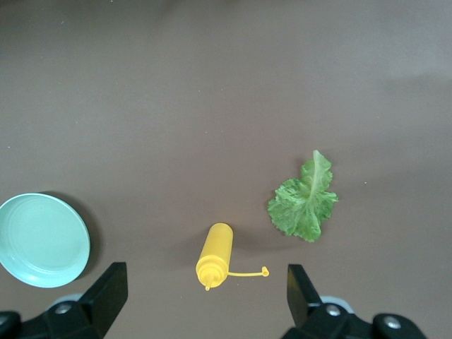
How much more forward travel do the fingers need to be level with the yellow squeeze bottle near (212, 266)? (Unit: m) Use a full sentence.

Ignoring sideways offset, the yellow squeeze bottle near (212, 266) is ahead of the fingertips along the gripper's pointing direction by 0.211 m.

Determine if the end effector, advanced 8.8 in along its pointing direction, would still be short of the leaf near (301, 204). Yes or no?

yes

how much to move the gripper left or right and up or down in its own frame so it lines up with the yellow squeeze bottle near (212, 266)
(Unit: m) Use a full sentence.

In the end effector's frame, pointing the fingers straight at the yellow squeeze bottle near (212, 266) calls for a shift of 0.008 m left and 0.100 m down.

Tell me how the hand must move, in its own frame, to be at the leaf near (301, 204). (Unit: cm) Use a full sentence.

In the end effector's frame, the offset from the fingertips to the leaf near (301, 204) is 14.8 cm right, 4.0 cm down and 32.8 cm forward.

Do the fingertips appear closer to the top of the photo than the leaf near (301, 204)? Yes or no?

No.

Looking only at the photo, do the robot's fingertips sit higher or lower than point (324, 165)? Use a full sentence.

In the photo, the robot's fingertips appear lower than point (324, 165).

